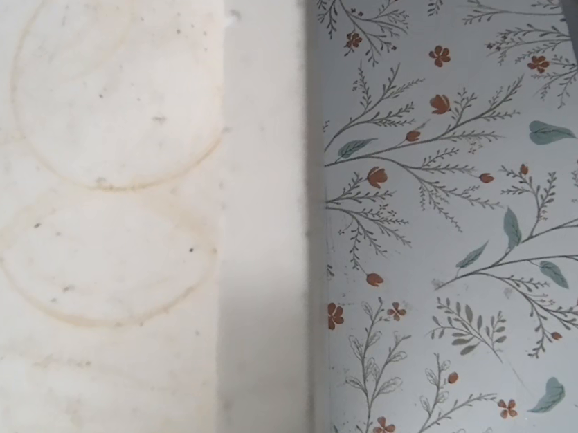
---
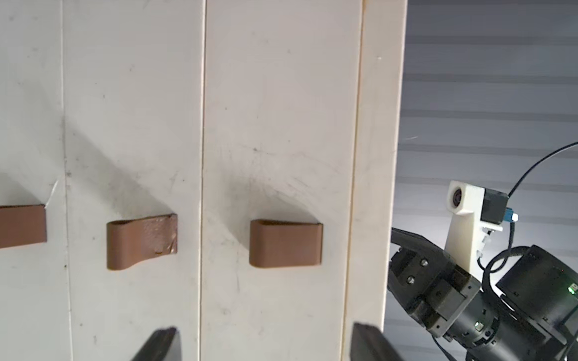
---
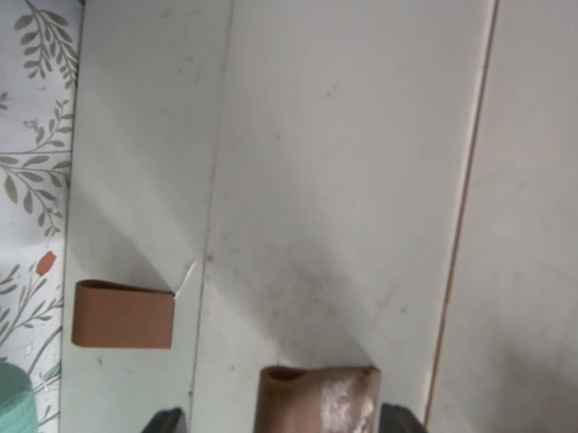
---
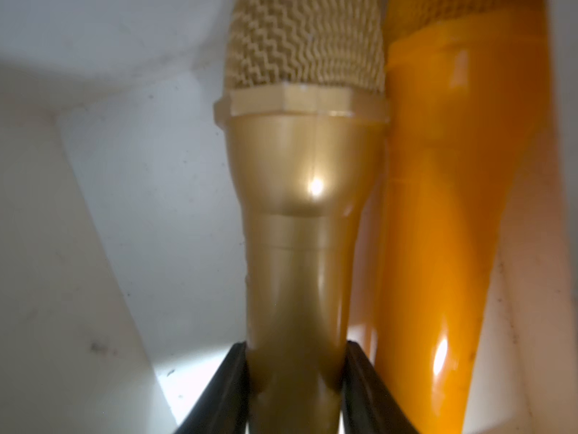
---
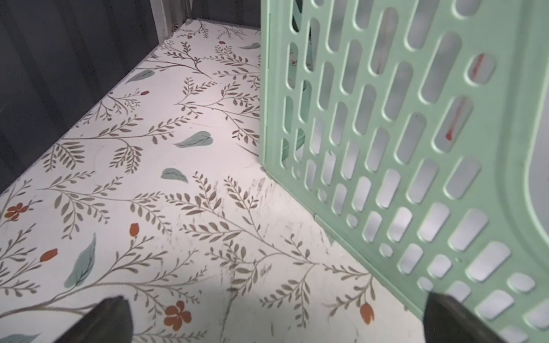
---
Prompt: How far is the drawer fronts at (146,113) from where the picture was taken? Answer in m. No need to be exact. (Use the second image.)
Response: 0.16

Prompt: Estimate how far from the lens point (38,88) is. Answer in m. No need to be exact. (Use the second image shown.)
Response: 0.16

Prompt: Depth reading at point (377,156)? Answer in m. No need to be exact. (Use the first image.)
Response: 0.37

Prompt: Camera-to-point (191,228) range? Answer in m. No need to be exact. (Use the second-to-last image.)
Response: 0.10

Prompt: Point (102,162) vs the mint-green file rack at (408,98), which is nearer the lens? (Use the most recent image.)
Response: mint-green file rack at (408,98)

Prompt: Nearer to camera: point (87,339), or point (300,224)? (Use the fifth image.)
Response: point (87,339)

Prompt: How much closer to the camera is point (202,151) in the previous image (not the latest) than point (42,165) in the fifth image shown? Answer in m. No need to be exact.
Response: 0.15

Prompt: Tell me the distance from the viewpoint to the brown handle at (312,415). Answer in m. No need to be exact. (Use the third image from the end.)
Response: 0.10

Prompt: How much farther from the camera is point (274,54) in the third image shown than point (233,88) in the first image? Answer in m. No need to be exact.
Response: 0.04

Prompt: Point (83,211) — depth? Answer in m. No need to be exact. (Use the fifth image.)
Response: 0.23

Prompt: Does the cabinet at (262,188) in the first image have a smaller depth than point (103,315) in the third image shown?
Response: Yes

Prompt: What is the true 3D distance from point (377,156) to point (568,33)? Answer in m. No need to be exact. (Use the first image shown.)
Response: 0.18

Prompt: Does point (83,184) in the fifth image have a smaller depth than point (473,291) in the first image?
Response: Yes

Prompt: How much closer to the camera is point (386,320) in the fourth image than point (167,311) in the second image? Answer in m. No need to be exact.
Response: 0.10

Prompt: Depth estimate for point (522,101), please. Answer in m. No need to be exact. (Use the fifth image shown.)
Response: 0.10

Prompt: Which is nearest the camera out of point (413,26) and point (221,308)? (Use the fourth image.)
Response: point (413,26)

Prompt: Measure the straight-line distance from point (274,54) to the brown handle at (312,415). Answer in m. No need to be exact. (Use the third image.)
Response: 0.10

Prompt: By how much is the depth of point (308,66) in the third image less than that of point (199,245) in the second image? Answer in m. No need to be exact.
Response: 0.06

